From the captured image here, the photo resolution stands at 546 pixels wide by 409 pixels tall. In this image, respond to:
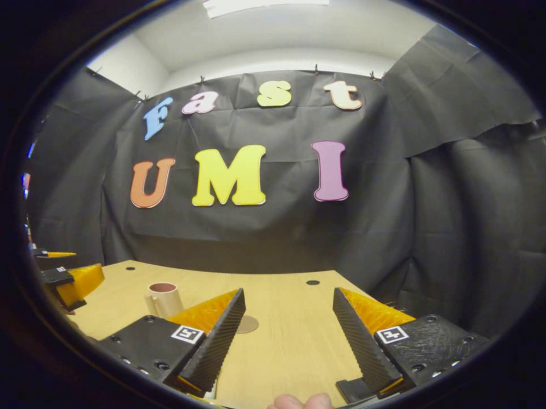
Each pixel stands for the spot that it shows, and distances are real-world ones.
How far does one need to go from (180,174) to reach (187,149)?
16.2cm

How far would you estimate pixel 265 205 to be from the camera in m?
0.769

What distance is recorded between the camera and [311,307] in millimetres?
421

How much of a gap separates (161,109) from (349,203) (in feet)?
4.644

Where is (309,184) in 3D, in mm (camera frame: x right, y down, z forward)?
(153, -96, 763)

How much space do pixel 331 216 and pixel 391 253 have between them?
14.13 inches

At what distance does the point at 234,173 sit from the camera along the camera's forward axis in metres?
0.804

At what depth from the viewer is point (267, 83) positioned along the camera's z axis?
930mm

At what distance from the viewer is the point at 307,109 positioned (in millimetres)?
881

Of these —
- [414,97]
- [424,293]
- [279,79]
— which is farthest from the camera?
[279,79]

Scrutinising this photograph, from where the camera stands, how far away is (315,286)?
0.575 meters

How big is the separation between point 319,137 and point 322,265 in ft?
2.261

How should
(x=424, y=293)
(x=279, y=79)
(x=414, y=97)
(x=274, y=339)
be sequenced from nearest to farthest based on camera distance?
(x=274, y=339) < (x=424, y=293) < (x=414, y=97) < (x=279, y=79)

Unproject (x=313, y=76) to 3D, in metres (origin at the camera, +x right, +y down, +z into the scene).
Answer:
(0.245, -1.018, 0.938)

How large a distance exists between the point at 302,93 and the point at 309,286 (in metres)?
1.158

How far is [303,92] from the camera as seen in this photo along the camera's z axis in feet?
2.992

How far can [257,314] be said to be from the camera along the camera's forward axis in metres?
0.393

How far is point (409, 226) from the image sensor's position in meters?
0.679

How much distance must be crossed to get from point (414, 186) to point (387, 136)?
34.0cm

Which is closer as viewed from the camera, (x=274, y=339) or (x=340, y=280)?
(x=274, y=339)

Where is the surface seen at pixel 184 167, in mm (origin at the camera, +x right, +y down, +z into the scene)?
(-449, -209, 824)

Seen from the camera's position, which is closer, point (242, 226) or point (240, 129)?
point (242, 226)

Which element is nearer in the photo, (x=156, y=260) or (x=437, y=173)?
(x=437, y=173)
